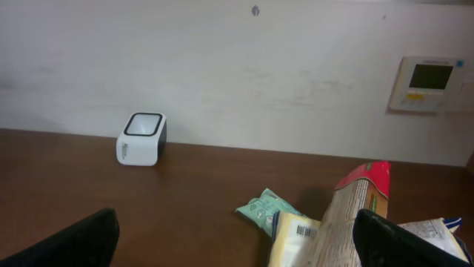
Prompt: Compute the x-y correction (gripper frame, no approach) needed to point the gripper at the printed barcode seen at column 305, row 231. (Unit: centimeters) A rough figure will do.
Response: right 9 centimeters, down 18 centimeters

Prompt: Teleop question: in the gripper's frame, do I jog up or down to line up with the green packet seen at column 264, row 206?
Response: down

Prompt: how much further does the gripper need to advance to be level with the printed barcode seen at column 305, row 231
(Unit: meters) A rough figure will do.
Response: 0.16 meters

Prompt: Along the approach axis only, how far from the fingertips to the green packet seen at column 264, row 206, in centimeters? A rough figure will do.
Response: 22 centimeters

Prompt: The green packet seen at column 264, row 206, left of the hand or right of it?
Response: right

